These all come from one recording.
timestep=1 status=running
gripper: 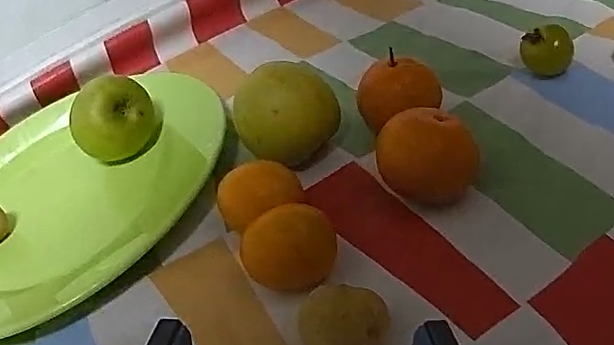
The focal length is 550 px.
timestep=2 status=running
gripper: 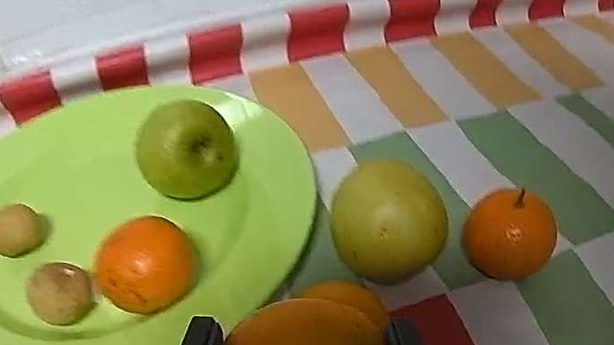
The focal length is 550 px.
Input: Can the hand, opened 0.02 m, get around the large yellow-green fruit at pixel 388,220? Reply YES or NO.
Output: NO
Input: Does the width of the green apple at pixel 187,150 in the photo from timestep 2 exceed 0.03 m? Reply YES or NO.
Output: YES
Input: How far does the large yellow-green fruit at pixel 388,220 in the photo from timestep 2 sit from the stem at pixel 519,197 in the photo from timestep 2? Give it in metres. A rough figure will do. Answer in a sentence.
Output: I'd say 0.06 m.
